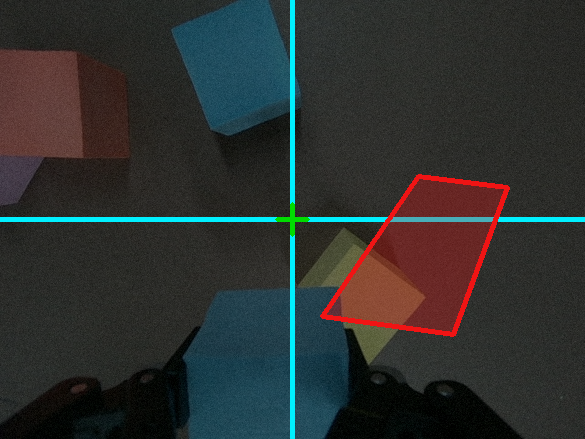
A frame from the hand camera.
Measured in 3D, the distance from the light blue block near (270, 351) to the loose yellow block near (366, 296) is 0.122m.
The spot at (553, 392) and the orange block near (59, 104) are 0.439m apart.
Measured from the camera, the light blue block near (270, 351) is 0.123m away.
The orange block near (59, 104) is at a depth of 0.210m.
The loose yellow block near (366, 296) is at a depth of 0.231m.
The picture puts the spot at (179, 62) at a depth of 0.263m.
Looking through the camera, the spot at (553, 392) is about 0.309m away.
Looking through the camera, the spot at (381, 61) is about 0.262m away.
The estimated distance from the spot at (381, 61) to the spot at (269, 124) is 0.096m.
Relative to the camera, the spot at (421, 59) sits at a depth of 0.261m.
